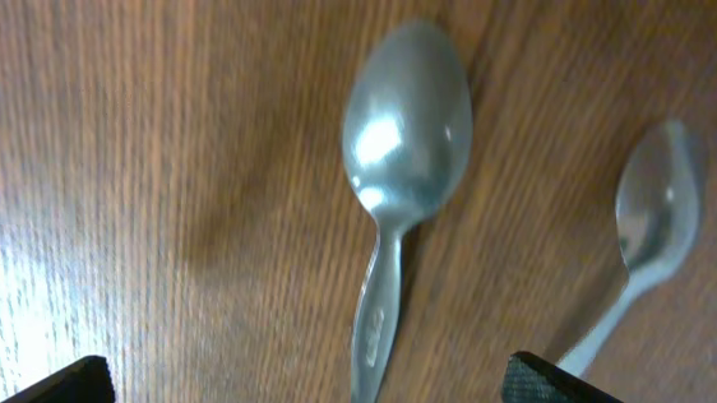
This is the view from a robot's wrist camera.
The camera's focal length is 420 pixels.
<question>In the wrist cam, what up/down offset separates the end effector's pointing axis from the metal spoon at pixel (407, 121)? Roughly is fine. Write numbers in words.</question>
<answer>up: five centimetres</answer>
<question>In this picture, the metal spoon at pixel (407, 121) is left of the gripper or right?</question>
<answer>right</answer>
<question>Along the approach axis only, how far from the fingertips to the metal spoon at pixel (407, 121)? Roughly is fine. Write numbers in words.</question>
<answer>three centimetres</answer>
